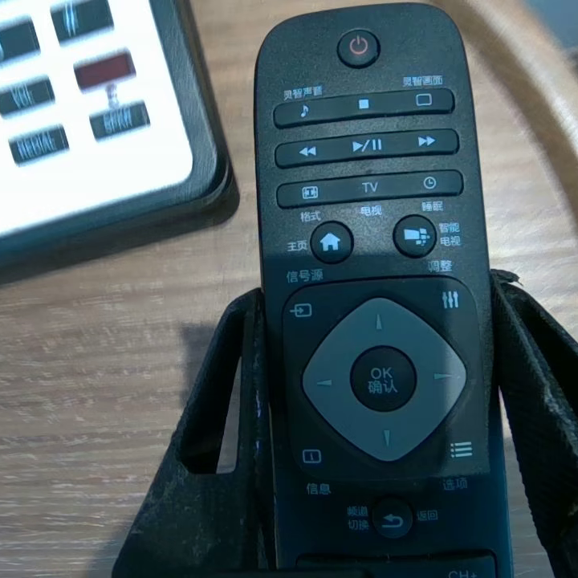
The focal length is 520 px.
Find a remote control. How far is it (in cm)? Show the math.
Position in the image: (387, 434)
Opposite edges: (265, 299), (490, 289)
Size in the image = √((490 − 265)² + (299 − 289)²) = 225 px
Physical size ≈ 4.2 cm
Distance = focal length × physical size ÷ size in the image = 520 × 4.2 ÷ 225 = 9.7 cm
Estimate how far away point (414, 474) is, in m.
0.092
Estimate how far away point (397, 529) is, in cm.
9.2
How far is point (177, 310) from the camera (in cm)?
15.8
